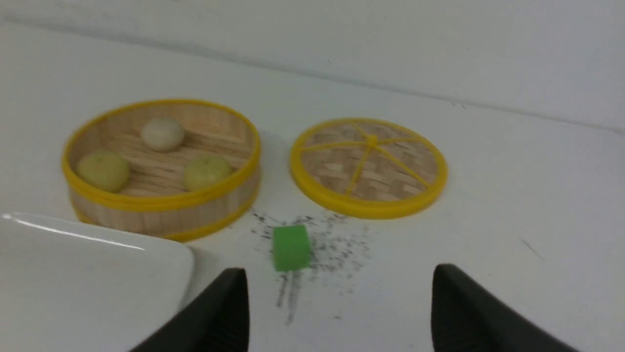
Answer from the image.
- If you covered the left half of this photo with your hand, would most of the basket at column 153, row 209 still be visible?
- No.
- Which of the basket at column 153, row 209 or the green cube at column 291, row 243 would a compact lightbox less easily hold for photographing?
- The basket.
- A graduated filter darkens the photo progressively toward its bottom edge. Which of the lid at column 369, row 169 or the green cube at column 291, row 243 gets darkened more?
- The green cube.
